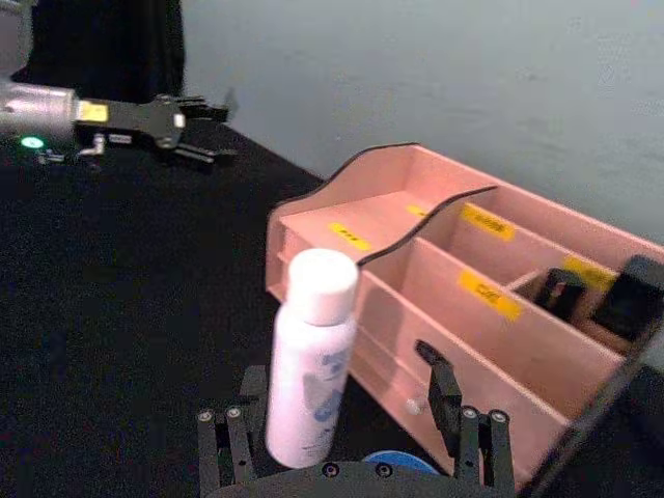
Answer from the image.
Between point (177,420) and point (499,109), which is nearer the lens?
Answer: point (177,420)
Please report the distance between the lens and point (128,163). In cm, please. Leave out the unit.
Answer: 64.6
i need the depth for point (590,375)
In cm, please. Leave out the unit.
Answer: 24.5
